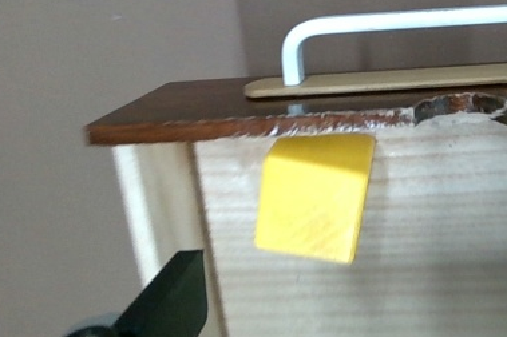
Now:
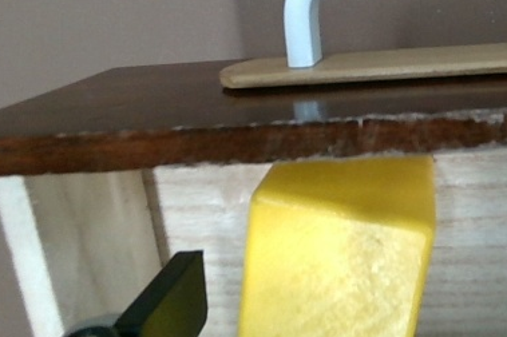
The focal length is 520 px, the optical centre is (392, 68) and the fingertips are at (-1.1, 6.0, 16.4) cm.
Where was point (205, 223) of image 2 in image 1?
[228, 183]
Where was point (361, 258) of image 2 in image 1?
[327, 193]
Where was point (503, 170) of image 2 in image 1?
[419, 147]
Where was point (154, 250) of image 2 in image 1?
[195, 201]
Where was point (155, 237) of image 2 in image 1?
[196, 192]
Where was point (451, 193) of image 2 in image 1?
[387, 162]
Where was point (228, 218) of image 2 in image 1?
[243, 179]
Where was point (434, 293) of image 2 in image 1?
[378, 228]
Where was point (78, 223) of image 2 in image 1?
[158, 177]
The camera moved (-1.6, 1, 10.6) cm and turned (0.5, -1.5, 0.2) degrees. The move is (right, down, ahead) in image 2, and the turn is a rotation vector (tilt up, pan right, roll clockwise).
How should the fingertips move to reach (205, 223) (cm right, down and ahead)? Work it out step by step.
In image 1: (228, 183)
Lens distortion: small
Corrected for the turn = (228, 183) rotated by (-0.5, 1.5, -0.2) degrees = (243, 187)
Disparity in x = 243 − 205 = 38 px
Pixels from centre = 243 − 392 = -149 px
Depth = (focal length × move right − pixels from centre × move ahead) / disparity = (520 × (-1.6) − (-149) × 10.6) / 38 = (-832 − (-1579.4)) / 38 = 747.4 / 38 = 19.7 cm
Right of the camera = (x − centre x) × depth / focal length = (205 − 392) × 19.7 / 520 = -7.1 cm
Down from the camera = (y − centre y) × depth / focal length = (223 − 68) × 19.7 / 520 = 5.9 cm
Offset = (right, down, depth) − fingertips = (-7.1, 5.9, 19.7) − (-1.1, 6.0, 16.4) = (-6.0, -0.1, 3.3) cm
Between the fingers? no
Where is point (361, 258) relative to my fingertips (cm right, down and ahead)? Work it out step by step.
In image 1: (327, 193)
Lens distortion: small
Corrected for the turn = (327, 193) rotated by (-0.5, 1.5, -0.2) degrees = (341, 198)
Disparity in y = 198 − 258 = -60 px
Pixels from centre = 198 − 68 = 130 px
Depth = (focal length × move down − pixels from centre × move ahead) / disparity = (520 × 1 − 130 × 10.6) / (-60) = (520 − 1378) / (-60) = -858 / (-60) = 14.3 cm
Right of the camera = (x − centre x) × depth / focal length = (361 − 392) × 14.3 / 520 = -0.9 cm
Down from the camera = (y − centre y) × depth / focal length = (258 − 68) × 14.3 / 520 = 5.2 cm
Offset = (right, down, depth) − fingertips = (-0.9, 5.2, 14.3) − (-1.1, 6.0, 16.4) = (0.2, -0.8, -2.1) cm
Between the fingers? yes
